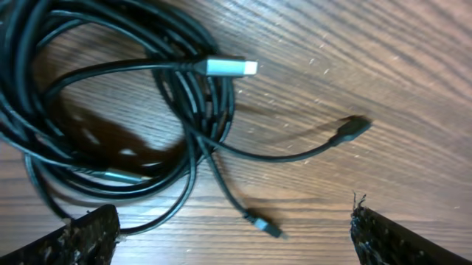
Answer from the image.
A ruler laid along the plug at (x=358, y=125) would read about 3 cm.
In this image, the depth of the plug at (x=358, y=125) is roughly 17 cm.
